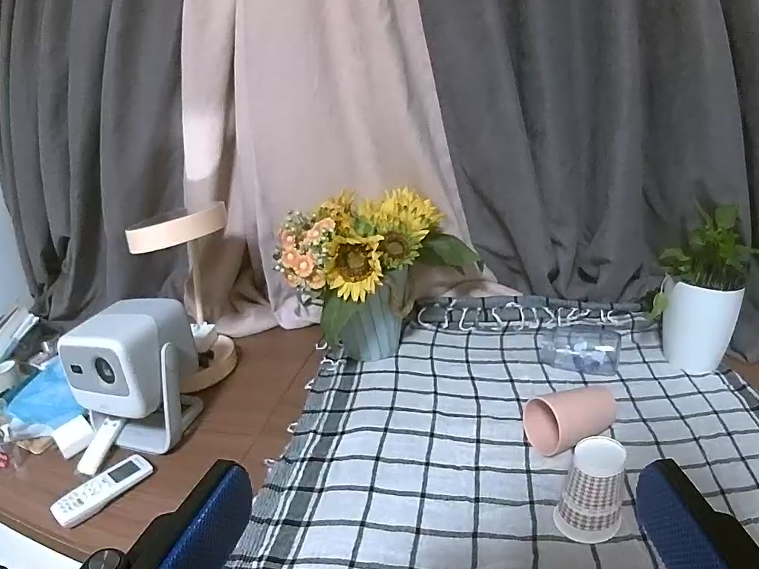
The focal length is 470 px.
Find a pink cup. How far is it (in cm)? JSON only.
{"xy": [568, 417], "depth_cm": 51.8}
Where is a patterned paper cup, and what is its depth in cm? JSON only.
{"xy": [591, 490], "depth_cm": 39.6}
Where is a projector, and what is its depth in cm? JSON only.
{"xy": [118, 366], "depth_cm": 46.6}
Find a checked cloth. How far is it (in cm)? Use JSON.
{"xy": [419, 499], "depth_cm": 48.2}
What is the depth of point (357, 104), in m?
0.723
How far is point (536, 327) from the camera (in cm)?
85.8
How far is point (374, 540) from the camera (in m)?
0.430
